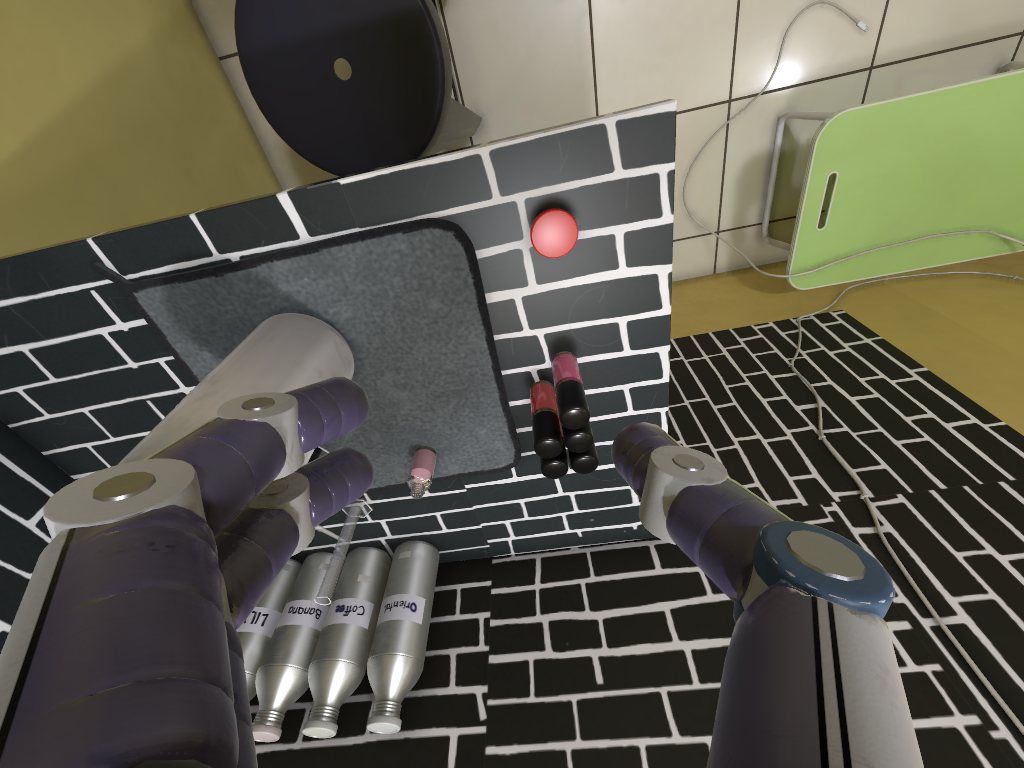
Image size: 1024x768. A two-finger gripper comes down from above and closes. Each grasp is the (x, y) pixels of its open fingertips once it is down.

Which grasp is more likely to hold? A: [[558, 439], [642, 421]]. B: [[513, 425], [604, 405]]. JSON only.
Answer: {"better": "B", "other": "finger_hits_object"}

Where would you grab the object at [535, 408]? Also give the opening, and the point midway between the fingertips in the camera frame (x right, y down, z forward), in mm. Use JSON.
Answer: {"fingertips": [[521, 430], [600, 415]], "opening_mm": 74, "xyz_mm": [45, 36, 386]}

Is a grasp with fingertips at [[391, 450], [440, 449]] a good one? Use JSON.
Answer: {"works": false, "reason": "misses"}

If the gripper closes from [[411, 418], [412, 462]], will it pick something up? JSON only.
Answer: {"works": false, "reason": "finger_hits_object"}

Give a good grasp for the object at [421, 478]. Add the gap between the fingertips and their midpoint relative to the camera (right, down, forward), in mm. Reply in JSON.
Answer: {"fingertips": [[403, 457], [437, 483]], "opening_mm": 54, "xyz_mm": [-101, 97, 461]}

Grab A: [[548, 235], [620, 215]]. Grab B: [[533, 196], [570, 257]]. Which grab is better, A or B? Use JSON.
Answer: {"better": "B", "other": "finger_hits_object"}

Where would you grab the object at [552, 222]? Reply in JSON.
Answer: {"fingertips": [[517, 240], [587, 214]]}

